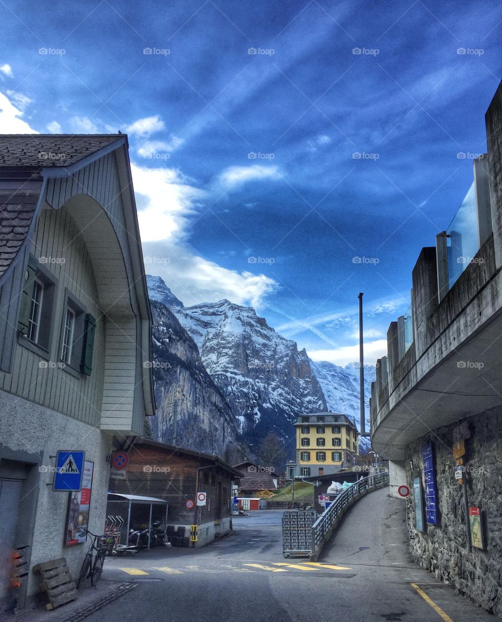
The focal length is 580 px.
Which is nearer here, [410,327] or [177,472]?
[410,327]

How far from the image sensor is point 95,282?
1211cm

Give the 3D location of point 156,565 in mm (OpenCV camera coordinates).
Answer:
(-2793, 7535, 17016)

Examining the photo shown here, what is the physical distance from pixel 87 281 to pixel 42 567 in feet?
17.3

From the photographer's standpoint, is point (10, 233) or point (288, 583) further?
point (288, 583)

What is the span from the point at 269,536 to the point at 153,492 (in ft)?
27.8

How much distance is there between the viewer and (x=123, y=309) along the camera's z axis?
12.8m

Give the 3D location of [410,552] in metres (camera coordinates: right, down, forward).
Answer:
(5.02, 7.59, 18.06)

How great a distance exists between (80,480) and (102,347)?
3.52 metres

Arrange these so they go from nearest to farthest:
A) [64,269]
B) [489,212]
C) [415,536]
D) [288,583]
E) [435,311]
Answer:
[489,212] < [435,311] < [64,269] < [288,583] < [415,536]

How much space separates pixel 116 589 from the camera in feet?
36.0

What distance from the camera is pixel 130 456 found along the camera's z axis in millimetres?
26375

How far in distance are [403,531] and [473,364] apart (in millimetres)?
17306

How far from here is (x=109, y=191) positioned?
34.9ft

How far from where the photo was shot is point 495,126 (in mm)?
6004

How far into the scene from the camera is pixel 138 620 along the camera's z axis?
820 cm

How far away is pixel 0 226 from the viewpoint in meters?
6.94

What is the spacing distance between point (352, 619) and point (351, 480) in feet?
151

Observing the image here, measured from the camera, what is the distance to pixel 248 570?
50.2 ft

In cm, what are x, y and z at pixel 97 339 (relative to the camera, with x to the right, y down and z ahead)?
(-328, 60, 1224)

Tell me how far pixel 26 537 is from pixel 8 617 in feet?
3.77

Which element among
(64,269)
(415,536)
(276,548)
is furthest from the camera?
(276,548)

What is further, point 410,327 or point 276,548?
point 276,548
